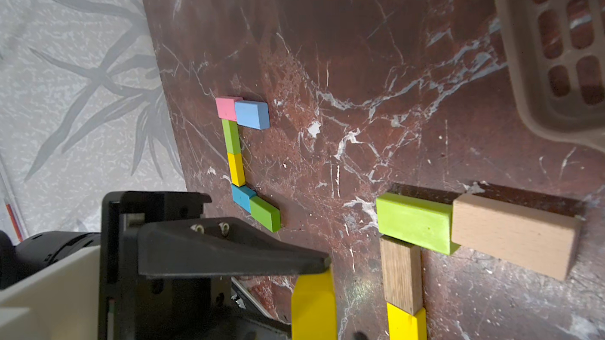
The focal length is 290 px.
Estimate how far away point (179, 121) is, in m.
0.661
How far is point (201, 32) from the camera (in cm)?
44.8
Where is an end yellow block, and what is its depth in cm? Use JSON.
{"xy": [314, 293], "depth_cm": 10.0}
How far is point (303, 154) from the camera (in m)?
0.327
